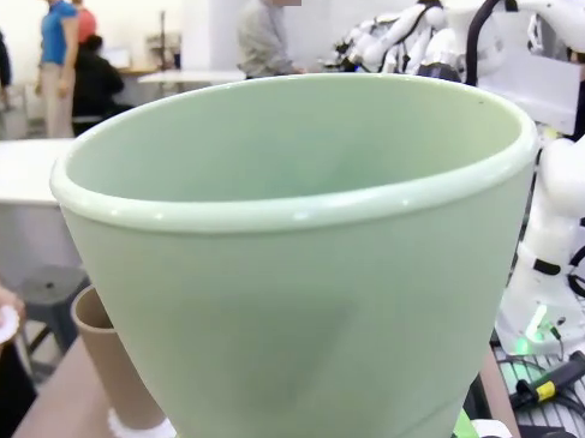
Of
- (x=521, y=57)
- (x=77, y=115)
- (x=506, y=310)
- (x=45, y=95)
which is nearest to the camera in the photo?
(x=506, y=310)

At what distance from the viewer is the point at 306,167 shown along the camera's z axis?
0.121m

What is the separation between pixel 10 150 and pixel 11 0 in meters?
3.505

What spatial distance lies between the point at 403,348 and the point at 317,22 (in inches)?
198.66

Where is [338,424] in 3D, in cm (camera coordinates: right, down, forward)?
(0.7, 3.2, 6.3)

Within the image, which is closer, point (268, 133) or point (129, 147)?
point (129, 147)

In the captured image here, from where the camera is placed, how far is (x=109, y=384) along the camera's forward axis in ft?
1.308

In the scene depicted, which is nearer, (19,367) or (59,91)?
(19,367)

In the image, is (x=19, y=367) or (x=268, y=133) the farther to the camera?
(x=19, y=367)

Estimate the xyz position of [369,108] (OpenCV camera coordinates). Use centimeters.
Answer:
(2.0, -2.9, 11.1)

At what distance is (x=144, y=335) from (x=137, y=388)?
39.9 cm

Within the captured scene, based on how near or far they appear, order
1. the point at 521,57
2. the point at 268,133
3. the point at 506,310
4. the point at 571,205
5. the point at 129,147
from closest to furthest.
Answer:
the point at 129,147, the point at 268,133, the point at 571,205, the point at 506,310, the point at 521,57

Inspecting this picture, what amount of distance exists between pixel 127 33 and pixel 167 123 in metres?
4.923

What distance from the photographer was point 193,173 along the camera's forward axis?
0.355ft

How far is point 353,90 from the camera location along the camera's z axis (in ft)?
0.365

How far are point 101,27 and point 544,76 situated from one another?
14.084 feet

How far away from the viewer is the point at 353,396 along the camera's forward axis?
60 millimetres

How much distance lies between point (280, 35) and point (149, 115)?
8.149 feet

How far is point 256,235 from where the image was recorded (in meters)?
0.045

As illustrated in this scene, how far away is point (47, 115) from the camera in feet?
9.358

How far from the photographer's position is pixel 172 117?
0.101 metres

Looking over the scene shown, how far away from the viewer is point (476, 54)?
0.693 metres

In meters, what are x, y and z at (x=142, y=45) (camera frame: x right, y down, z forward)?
(-1.616, -1.899, 4.313)
